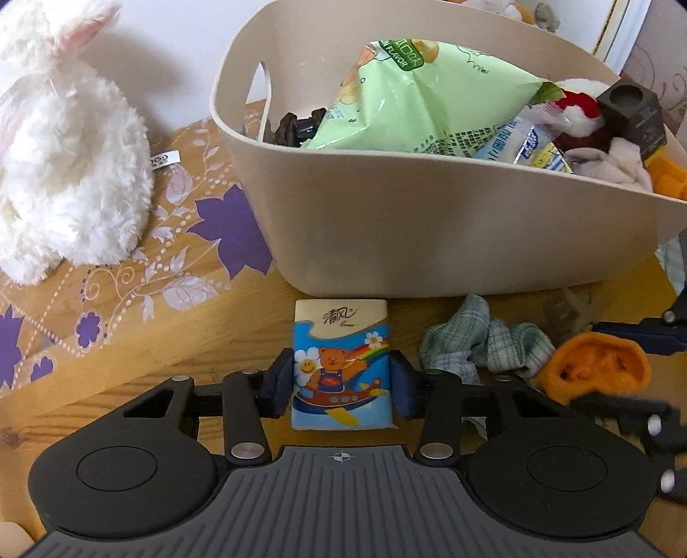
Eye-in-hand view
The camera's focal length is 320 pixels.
worktop position in the image: 129,369
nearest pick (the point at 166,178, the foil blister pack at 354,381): not in the image
more distant of the point at 296,76 / the beige bin at 451,232: point at 296,76
the point at 324,307 camera range (mm): 148
